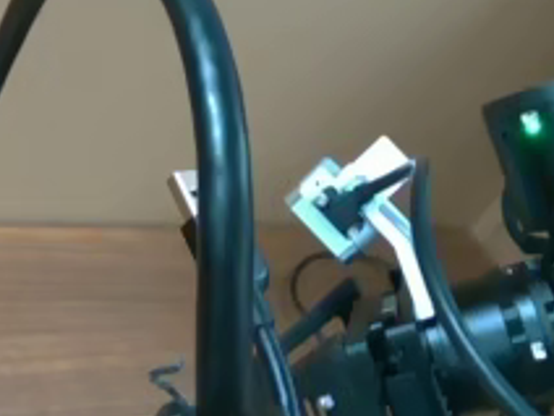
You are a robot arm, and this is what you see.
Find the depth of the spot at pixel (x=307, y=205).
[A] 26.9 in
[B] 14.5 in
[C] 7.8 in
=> B
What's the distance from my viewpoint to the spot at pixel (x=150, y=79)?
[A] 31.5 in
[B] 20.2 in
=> A
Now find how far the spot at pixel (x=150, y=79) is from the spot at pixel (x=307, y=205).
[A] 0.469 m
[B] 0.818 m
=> A
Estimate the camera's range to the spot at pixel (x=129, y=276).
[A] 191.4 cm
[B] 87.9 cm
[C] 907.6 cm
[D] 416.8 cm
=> B
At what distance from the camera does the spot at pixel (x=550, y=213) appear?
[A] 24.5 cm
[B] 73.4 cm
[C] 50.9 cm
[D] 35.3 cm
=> D
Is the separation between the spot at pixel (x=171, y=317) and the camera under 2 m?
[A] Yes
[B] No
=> A
